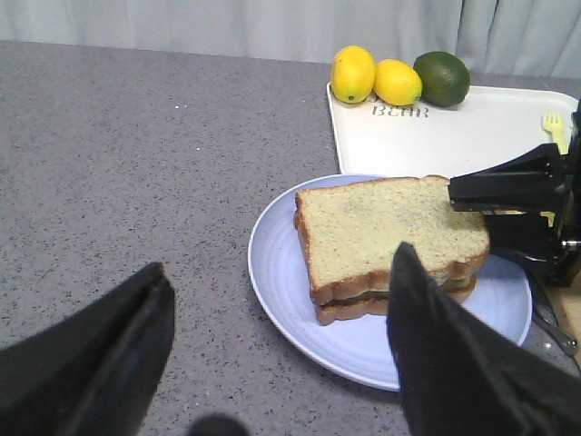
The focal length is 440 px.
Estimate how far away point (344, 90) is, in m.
0.602
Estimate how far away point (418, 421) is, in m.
0.096
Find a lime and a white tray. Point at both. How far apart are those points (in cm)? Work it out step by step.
Lime: at (442, 78), depth: about 60.4 cm
White tray: at (454, 132), depth: about 58.7 cm
Offset in the image plane: about 7.5 cm
Depth offset = 60.4 - 58.7 = 1.7 cm
Straight-line distance = sqrt(offset in the image plane^2 + depth offset^2) = sqrt(7.5^2 + 1.7^2) = 7.7 cm
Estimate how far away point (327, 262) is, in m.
0.318
